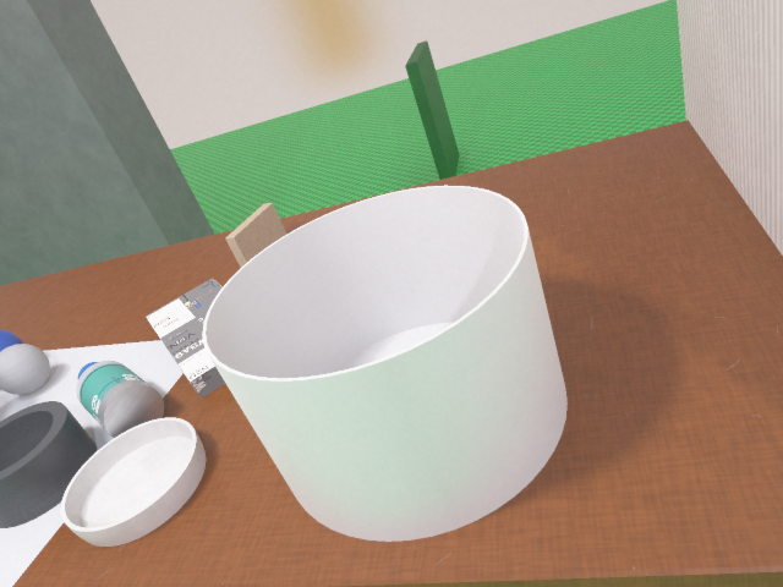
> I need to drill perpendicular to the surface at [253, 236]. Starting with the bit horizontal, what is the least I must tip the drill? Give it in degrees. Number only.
0
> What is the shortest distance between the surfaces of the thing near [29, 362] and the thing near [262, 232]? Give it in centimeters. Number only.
24.0
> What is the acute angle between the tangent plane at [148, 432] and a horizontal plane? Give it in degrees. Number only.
85
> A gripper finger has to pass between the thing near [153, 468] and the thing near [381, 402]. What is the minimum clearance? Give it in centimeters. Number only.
6.9
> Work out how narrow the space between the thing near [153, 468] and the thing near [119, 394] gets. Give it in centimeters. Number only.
0.5
